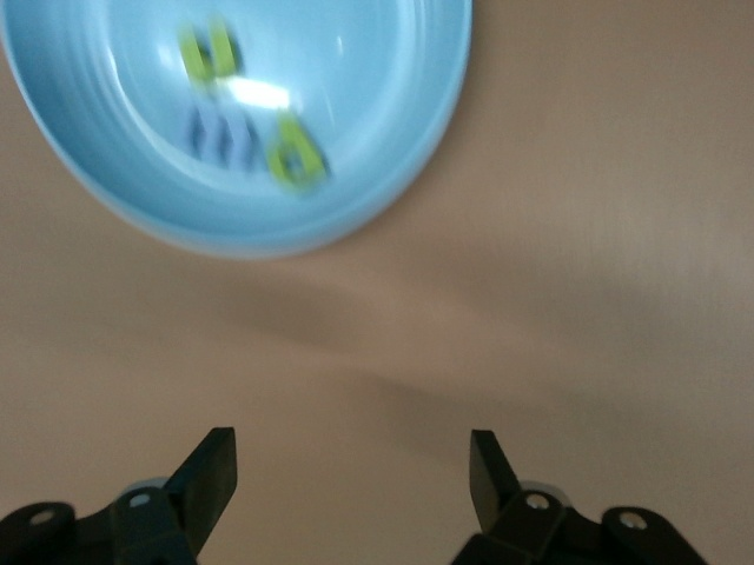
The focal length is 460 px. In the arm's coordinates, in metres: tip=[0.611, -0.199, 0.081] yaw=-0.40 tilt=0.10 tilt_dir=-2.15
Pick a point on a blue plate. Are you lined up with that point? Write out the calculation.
Blue plate: pixel (244, 128)
Spot straight below the gripper: (364, 371)
Offset right in the picture: about -0.052 m
Offset up in the picture: about 0.127 m
Picture right, in the arm's axes = (cos(yaw), sin(yaw)) = (cos(-0.40), sin(-0.40)) = (0.921, -0.389)
Picture up, in the arm's axes = (-sin(yaw), cos(yaw)) = (0.389, 0.921)
Move = offset right * picture right + offset up * picture up = -0.052 * (0.921, -0.389) + 0.127 * (0.389, 0.921) = (0.002, 0.137) m
Goal = tip + move = (0.611, -0.199) + (0.002, 0.137) = (0.613, -0.062) m
Distance to move = sqrt(0.002^2 + 0.137^2) = 0.137 m
Lined up (within 0.02 m)? 0.137 >= 0.02, so no
